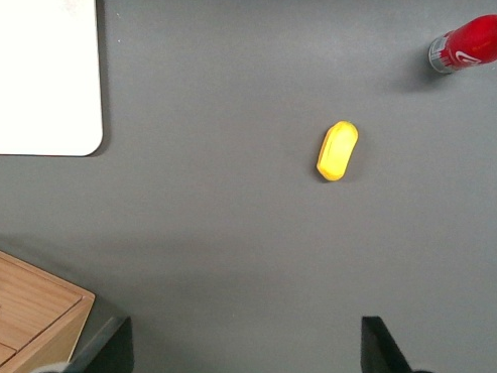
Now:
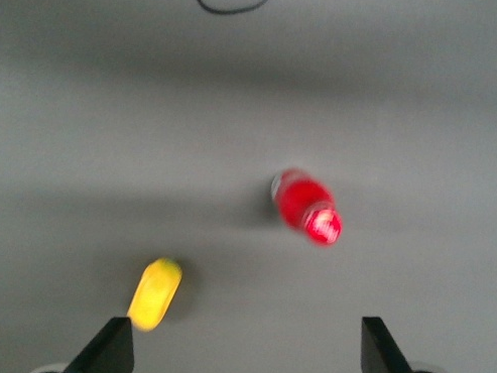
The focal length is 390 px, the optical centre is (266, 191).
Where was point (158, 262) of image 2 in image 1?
[339, 124]
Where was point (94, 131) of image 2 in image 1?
[280, 18]
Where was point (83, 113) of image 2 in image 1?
[271, 4]
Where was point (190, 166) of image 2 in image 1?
[359, 42]
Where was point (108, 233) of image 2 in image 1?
[293, 105]
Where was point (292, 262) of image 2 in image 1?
[449, 121]
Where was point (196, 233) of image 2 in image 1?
[366, 100]
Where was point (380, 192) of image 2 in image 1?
out of view
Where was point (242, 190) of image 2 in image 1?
[404, 59]
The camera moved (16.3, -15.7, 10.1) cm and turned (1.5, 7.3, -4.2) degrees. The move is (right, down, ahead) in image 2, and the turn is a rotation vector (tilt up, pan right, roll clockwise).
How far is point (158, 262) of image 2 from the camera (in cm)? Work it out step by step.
In image 1: (339, 124)
Lens distortion: small
Corrected for the turn = (339, 124) rotated by (-1.5, -7.3, 4.2) degrees = (293, 139)
Disparity in x = 293 - 158 = 135 px
Pixels from centre = 293 - 266 = 27 px
Depth = (focal length * move right - pixels from centre * move ahead) / disparity = (390 * 16.3 - 27 * 10.1) / 135 = (6357 - 272.7) / 135 = 6084.3 / 135 = 45.1 cm
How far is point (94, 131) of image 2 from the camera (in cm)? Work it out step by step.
In image 1: (280, 18)
Lens distortion: small
Corrected for the turn = (280, 18) rotated by (-1.5, -7.3, 4.2) degrees = (243, 29)
Disparity in x = 243 - 94 = 149 px
Pixels from centre = 243 - 266 = -23 px
Depth = (focal length * move right - pixels from centre * move ahead) / disparity = (390 * 16.3 - (-23) * 10.1) / 149 = (6357 - (-232.3)) / 149 = 6589.3 / 149 = 44.2 cm
